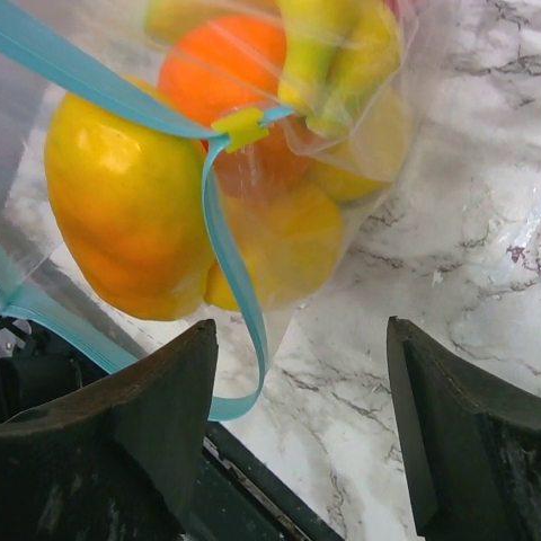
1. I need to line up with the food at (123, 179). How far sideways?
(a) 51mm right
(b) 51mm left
b
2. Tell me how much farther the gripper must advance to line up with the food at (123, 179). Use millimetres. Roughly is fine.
21mm
